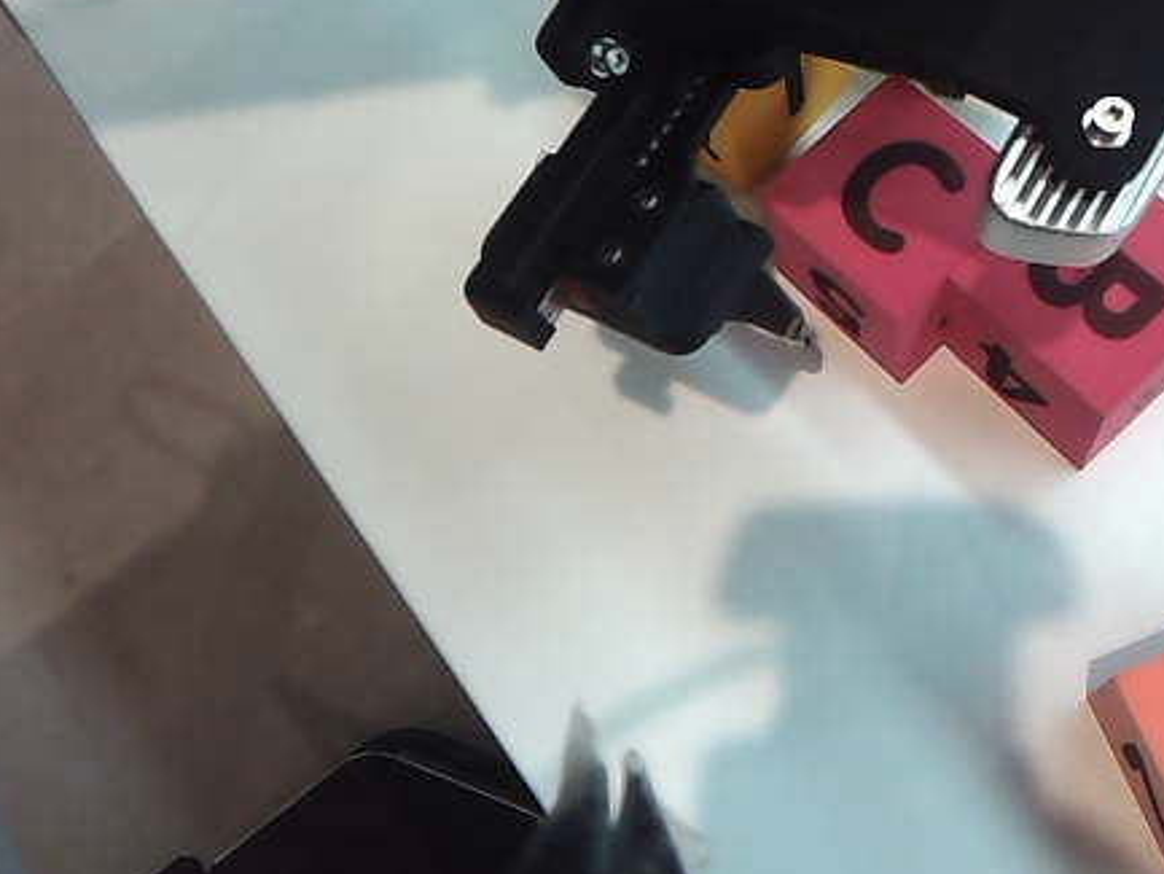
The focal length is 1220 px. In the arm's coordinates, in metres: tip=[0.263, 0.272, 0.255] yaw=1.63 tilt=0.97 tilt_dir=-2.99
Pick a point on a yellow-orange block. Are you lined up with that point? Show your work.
Yellow-orange block: pixel (754, 135)
Where the gripper would land, going straight down: (819, 846)
Gap right in the picture ≈ -0.015 m
Gap up in the picture ≈ 0.187 m
Picture right, in the arm's axes = (cos(yaw), sin(yaw)) = (cos(1.63), sin(1.63)) = (-0.059, 0.998)
Picture up, in the arm's axes = (-sin(yaw), cos(yaw)) = (-0.998, -0.059)
Move = gap right × picture right + gap up × picture up = -0.015 × (-0.059, 0.998) + 0.187 × (-0.998, -0.059) = (-0.186, -0.026) m
Goal = tip + move = (0.263, 0.272) + (-0.186, -0.026) = (0.077, 0.246) m
Distance to move = √((-0.186)² + (-0.026)²) = 0.188 m
Lined up (within 0.02 m)? 0.188 ≥ 0.02, so no
